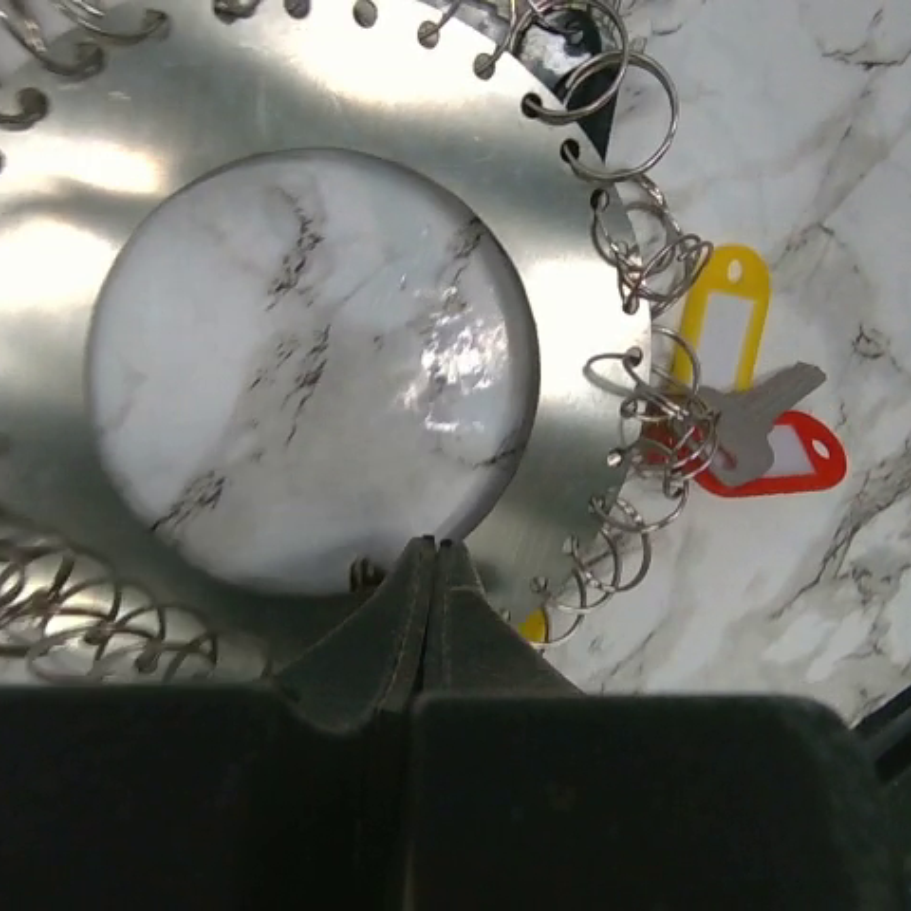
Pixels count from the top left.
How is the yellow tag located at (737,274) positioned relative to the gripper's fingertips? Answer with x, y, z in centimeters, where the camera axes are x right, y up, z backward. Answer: (7.0, 6.4, -2.8)
